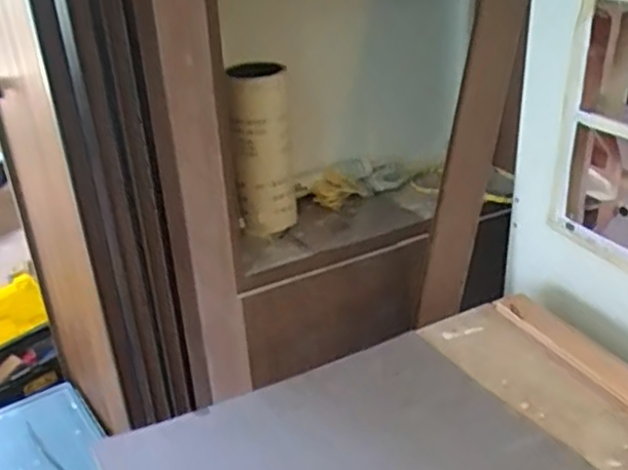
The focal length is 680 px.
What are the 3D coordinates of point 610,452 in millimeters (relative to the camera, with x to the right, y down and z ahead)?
(371, 273, 866)

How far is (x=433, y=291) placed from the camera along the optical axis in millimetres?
1245

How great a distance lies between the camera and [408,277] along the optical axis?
1.439 metres

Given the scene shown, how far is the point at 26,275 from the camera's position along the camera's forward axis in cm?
248.5

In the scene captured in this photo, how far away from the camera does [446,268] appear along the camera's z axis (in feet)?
4.067

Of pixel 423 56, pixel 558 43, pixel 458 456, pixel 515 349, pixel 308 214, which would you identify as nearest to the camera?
pixel 458 456

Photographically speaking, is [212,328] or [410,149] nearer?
[212,328]

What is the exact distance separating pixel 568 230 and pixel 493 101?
0.258m

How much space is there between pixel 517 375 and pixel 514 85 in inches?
20.01

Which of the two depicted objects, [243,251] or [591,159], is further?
[243,251]

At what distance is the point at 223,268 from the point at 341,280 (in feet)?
0.973

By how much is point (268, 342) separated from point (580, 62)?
0.747 metres

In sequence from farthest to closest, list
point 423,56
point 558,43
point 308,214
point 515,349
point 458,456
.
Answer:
point 423,56, point 308,214, point 558,43, point 515,349, point 458,456

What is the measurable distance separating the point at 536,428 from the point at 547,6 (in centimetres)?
68.9

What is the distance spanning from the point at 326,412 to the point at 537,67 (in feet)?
2.323

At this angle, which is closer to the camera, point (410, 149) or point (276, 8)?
point (276, 8)

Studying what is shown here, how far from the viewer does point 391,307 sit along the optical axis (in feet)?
4.837

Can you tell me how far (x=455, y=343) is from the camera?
107.6 centimetres

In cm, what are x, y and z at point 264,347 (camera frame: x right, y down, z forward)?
(-9.8, 22.3, 134.4)

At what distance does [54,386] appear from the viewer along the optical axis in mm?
2103

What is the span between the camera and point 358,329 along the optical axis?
1470mm

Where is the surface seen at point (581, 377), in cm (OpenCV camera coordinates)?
(38.0, 20.3, 98.1)

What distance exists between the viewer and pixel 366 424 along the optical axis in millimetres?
877
